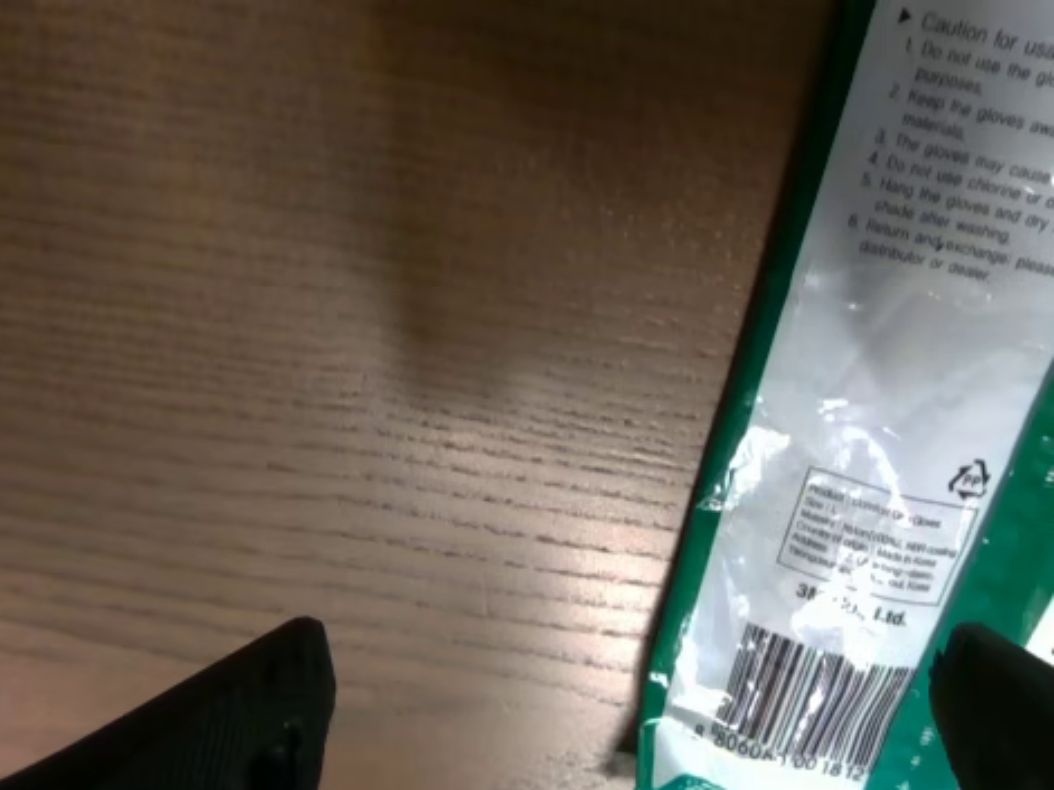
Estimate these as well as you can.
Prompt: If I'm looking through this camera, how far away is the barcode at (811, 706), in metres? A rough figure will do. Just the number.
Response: 0.15

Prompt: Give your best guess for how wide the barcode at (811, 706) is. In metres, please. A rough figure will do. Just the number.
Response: 0.03

